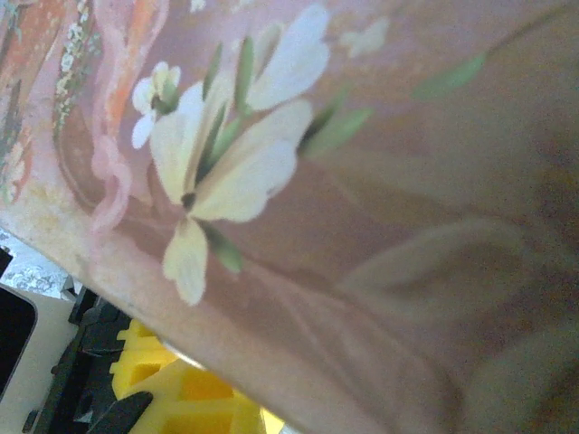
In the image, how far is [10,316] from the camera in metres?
0.113

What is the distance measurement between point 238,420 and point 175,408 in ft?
0.035

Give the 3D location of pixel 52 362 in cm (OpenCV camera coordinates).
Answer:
(-9.1, 5.5, 13.3)

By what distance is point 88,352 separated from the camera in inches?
5.01

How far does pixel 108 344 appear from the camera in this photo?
12.4cm

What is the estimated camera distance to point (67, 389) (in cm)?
12.0

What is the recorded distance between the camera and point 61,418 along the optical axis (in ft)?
0.383

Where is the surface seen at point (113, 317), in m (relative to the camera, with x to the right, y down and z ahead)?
(-0.065, 0.037, 0.130)

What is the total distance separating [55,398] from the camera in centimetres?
12.0

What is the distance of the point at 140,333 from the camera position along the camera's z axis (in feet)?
0.398

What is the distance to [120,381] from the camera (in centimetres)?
11.3

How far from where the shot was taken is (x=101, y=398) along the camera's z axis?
11.7cm

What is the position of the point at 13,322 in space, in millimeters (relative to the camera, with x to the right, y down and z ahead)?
(-91, 34, 115)
